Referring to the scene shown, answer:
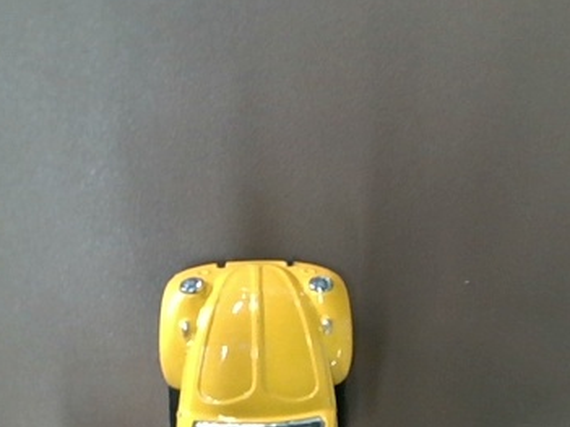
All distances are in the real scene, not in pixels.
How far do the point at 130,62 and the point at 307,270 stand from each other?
0.070 metres

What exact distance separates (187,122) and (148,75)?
0.015 m

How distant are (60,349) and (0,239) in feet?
0.108

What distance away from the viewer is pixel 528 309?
0.173 metres

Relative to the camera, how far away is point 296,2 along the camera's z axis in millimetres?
167

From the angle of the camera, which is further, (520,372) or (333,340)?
(520,372)

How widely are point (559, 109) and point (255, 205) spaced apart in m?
0.086

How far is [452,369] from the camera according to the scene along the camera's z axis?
172 millimetres

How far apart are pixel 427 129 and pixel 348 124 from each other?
0.022m

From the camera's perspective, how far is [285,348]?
0.472 ft

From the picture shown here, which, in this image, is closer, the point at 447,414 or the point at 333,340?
the point at 333,340

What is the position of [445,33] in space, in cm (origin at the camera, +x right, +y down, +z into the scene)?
(4.3, -4.7, 17.0)

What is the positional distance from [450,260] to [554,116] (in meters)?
0.048

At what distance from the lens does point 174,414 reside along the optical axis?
0.164m

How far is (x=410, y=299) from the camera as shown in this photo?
171mm

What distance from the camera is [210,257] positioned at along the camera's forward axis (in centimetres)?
16.8

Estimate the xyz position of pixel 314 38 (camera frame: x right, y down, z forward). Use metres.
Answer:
(0.008, -0.045, 0.168)

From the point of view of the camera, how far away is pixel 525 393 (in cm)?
17.4

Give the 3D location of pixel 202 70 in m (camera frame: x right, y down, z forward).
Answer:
(-0.021, -0.037, 0.167)

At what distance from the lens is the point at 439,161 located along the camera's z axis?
6.71 inches
